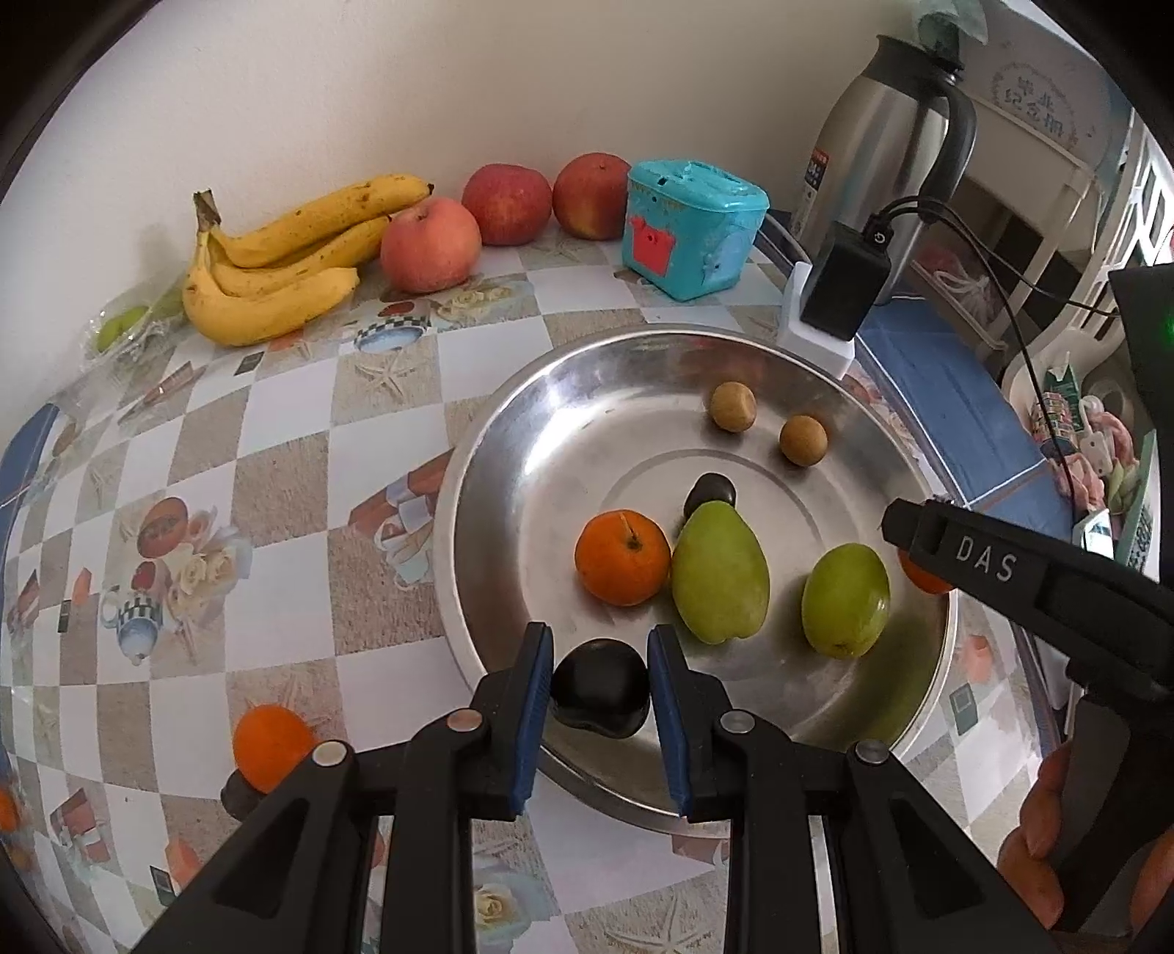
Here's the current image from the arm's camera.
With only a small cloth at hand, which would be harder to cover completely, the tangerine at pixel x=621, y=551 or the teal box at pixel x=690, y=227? The teal box.
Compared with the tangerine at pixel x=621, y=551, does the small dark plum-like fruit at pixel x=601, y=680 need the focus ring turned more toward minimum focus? Yes.
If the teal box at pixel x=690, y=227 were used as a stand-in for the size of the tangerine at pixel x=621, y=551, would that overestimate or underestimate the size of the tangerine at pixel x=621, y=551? Overestimate.
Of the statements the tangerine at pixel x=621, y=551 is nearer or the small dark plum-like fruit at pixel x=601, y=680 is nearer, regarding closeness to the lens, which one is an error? The tangerine is nearer.
